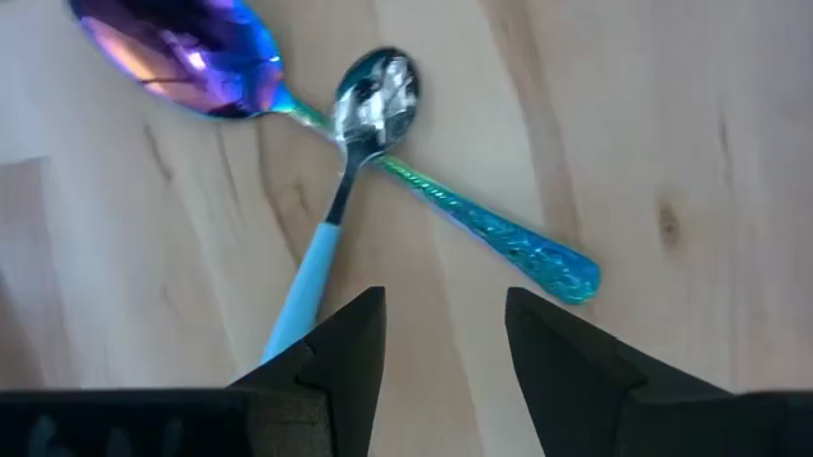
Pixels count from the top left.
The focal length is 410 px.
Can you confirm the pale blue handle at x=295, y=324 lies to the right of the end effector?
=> no
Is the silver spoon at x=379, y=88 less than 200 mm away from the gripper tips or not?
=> yes
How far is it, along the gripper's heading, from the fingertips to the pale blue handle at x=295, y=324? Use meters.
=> Approx. 0.034 m.
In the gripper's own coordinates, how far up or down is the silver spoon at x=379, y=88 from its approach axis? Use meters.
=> 0.054 m up.
